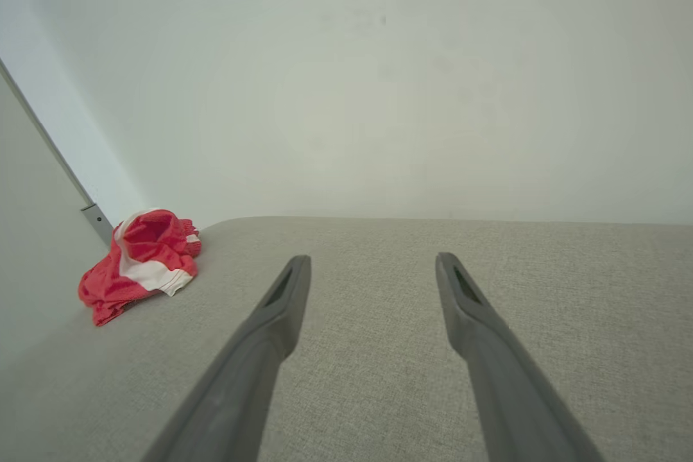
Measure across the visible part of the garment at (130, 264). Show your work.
Actual span: about 17.4 cm
Edges: (78, 287), (198, 236)
Apparent span = sqrt((198 - 78)^2 + (287 - 236)^2) = 130 px
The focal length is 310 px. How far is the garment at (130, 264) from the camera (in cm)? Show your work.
Distance from the camera = focal length * actual span / apparent span = 310 * 17.4 / 130 = 41.5 cm
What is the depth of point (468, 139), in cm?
47.8
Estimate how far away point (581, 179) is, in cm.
44.0
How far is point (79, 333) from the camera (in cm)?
35.9
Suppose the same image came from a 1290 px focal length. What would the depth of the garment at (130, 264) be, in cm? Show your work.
Distance from the camera = focal length * actual span / apparent span = 1290 * 17.4 / 130 = 172.7 cm
